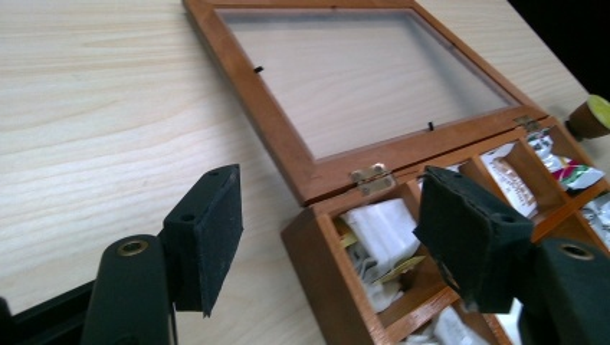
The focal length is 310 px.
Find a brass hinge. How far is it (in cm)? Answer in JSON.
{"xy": [373, 177], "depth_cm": 16.9}
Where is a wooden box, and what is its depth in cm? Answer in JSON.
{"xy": [376, 101], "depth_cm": 27.6}
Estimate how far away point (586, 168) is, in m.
0.248
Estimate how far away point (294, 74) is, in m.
0.255
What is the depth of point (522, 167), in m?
0.235
